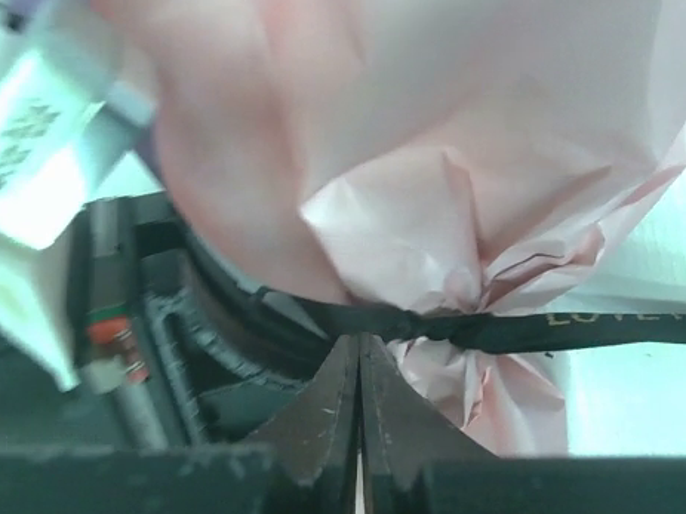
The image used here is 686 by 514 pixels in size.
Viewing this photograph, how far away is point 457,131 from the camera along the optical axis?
198 mm

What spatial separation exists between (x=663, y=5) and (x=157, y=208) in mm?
153

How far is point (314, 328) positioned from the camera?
0.628 feet

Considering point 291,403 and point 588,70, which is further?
point 588,70

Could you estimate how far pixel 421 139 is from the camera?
0.200 m

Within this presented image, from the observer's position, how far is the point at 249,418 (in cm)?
17.1

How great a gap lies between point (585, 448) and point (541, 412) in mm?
34

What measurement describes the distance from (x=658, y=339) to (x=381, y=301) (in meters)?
0.095

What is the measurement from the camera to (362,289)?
19.8cm

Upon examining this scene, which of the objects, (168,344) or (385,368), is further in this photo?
(168,344)

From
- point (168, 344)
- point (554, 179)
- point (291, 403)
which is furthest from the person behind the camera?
point (554, 179)

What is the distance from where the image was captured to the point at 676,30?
0.167 metres

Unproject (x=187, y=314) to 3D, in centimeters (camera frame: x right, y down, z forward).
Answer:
(-4.1, 1.5, 15.2)

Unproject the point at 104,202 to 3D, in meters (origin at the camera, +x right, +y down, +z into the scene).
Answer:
(-0.062, -0.014, 0.153)

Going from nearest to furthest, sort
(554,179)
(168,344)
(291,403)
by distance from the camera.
(291,403), (168,344), (554,179)

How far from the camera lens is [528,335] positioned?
0.642 ft

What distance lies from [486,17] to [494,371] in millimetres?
117

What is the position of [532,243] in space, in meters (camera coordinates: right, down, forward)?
(0.062, -0.004, 0.187)

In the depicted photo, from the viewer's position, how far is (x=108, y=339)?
0.489ft

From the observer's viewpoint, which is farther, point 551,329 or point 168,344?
point 551,329

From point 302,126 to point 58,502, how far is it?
17.7cm

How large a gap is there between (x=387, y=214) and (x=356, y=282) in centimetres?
2.6

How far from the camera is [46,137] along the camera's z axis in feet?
0.392
